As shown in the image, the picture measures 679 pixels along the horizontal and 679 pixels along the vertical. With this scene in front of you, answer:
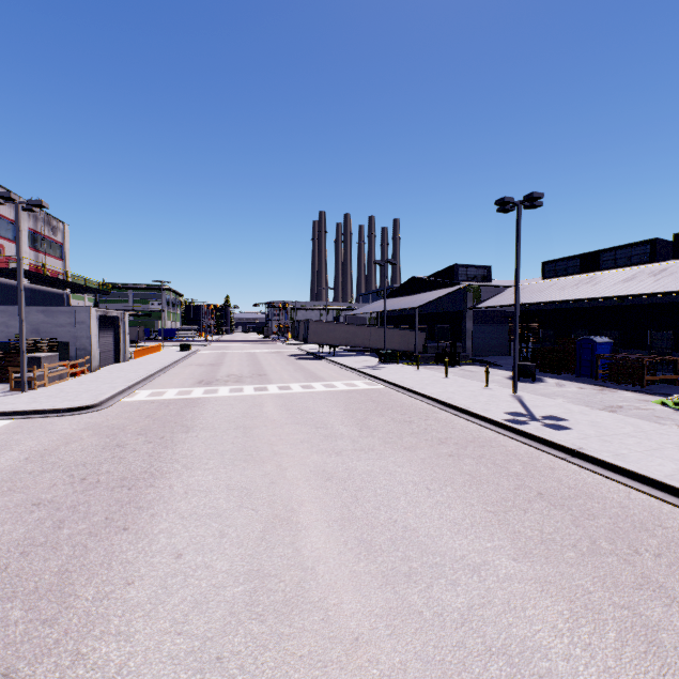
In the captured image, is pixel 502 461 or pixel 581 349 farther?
pixel 581 349

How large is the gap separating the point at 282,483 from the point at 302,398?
31.9 feet

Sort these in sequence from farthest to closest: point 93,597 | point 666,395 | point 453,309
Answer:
point 453,309 > point 666,395 > point 93,597

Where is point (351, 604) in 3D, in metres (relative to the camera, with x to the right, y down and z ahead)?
(0.16, 3.59, 4.61)

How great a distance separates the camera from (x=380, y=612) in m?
4.49

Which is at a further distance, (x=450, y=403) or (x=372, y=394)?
(x=372, y=394)

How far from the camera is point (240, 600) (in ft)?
15.3

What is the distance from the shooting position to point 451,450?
10.4 meters

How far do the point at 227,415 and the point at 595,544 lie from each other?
12.5 m

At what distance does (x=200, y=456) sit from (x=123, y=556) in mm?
4352

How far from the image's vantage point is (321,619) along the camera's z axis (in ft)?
14.3

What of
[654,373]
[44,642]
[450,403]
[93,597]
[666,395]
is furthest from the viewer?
[654,373]

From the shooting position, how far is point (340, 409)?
15.6 meters

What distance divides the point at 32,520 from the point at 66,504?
629mm

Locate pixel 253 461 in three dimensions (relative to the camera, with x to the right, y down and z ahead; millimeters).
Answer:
(-2379, 3405, 9501)

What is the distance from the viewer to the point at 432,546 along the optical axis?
5827 millimetres

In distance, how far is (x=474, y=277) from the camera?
3983 cm

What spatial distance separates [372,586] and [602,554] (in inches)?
155

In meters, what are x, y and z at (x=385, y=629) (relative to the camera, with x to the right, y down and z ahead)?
(0.57, 3.60, 4.24)

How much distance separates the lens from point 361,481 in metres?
8.27

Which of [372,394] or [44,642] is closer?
[44,642]

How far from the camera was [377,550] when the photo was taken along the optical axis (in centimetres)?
574

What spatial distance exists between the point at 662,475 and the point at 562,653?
6.53 m
